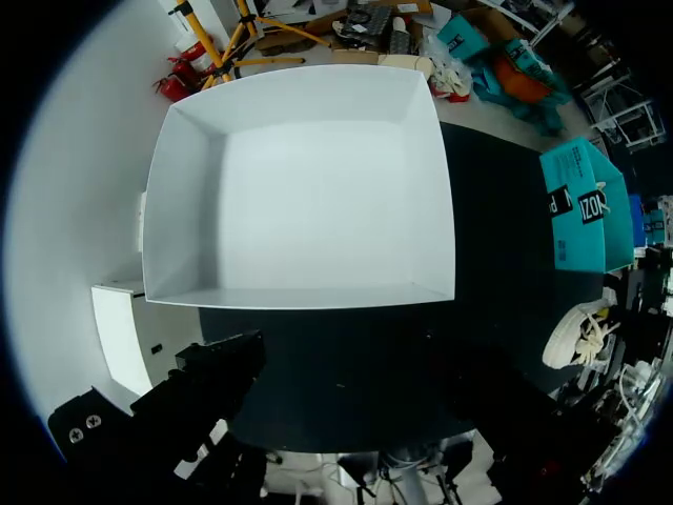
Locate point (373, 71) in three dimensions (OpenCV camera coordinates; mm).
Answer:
(41, -245, 212)

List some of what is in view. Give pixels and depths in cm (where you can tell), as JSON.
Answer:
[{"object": "held sneaker", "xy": [578, 331]}, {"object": "teal shoebox", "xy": [584, 205]}, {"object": "white box", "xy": [306, 189], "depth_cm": 34.3}]

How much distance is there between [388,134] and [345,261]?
0.236 meters

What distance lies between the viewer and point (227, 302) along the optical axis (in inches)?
8.85

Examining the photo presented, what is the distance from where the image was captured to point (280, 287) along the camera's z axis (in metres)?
0.344

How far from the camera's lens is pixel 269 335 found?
1.134ft

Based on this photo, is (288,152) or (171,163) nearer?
(171,163)

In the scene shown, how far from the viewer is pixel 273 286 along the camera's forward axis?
34.4cm

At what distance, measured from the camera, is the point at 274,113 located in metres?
0.304

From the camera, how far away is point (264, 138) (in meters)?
0.341

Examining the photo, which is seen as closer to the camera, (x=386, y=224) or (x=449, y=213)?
(x=449, y=213)

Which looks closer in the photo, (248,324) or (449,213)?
(449,213)

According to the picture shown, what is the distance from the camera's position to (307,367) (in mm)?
346

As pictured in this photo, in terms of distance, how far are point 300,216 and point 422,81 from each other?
274 millimetres

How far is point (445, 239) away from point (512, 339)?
1.131 ft

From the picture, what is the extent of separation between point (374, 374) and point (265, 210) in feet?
1.091

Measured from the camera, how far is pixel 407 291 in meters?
0.276

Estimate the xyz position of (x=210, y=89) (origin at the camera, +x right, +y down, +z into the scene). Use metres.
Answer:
(-0.189, -0.242, 0.207)
